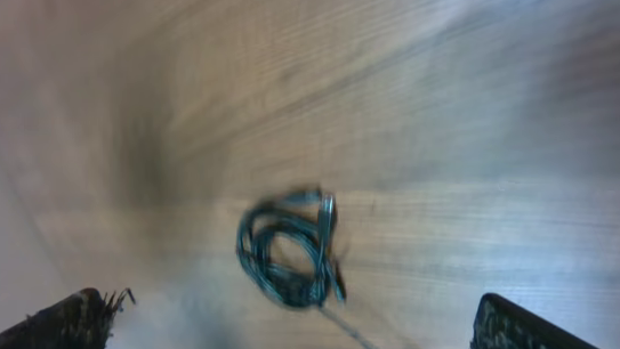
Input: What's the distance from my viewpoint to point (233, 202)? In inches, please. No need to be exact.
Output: 17 in
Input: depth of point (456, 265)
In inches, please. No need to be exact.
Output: 12 in
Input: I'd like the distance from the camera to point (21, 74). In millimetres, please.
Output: 605 mm
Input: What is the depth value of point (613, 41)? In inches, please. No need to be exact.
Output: 8 in
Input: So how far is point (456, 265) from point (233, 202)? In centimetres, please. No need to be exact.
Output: 25 cm
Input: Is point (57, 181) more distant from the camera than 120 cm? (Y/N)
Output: N
